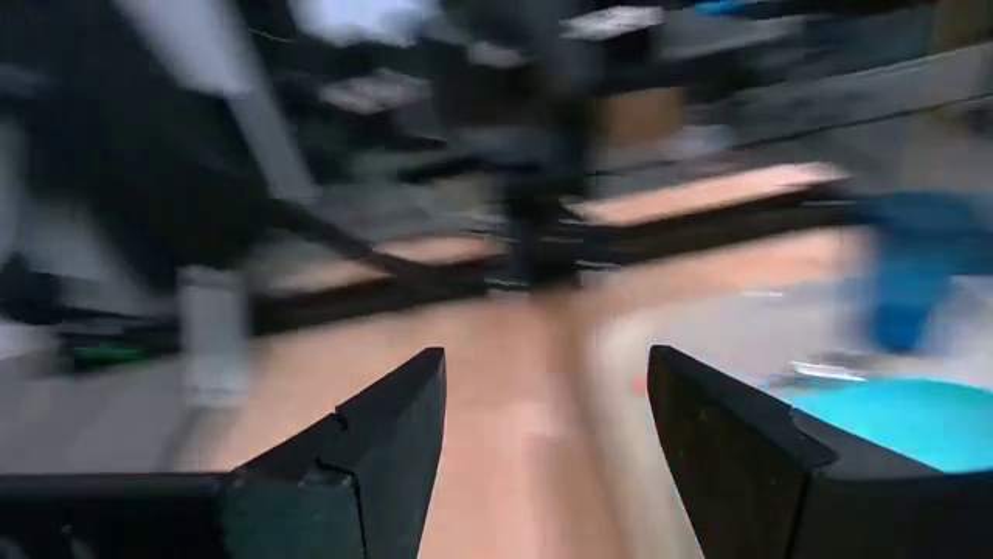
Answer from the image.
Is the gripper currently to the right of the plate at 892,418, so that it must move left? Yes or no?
No
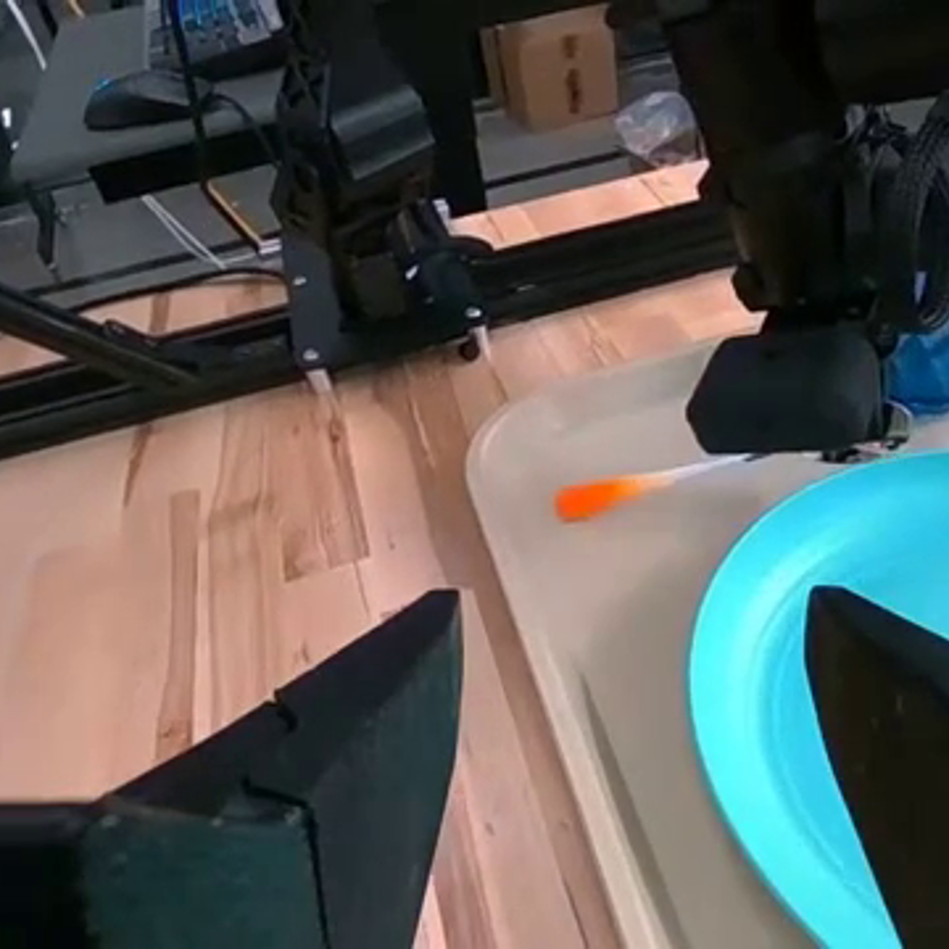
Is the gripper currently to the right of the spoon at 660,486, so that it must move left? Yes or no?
No
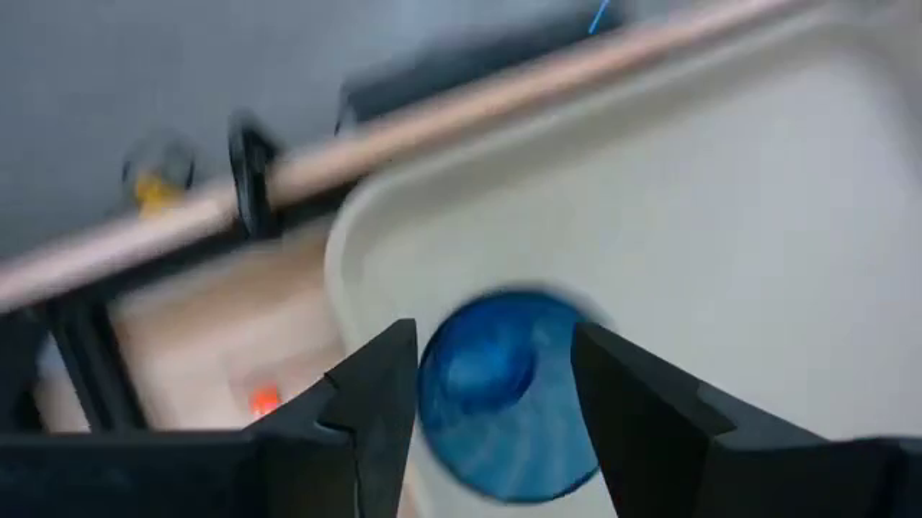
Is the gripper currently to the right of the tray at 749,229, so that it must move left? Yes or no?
No
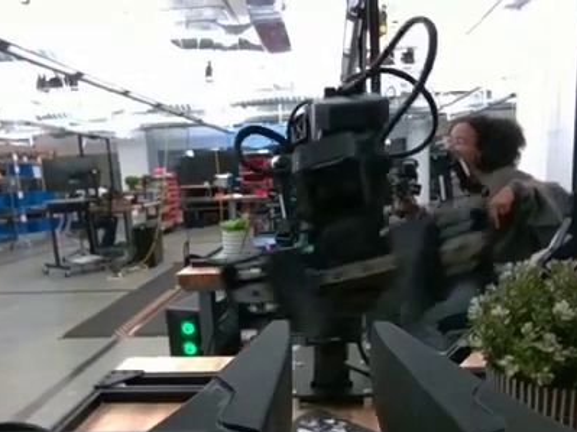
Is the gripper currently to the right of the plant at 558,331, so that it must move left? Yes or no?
No
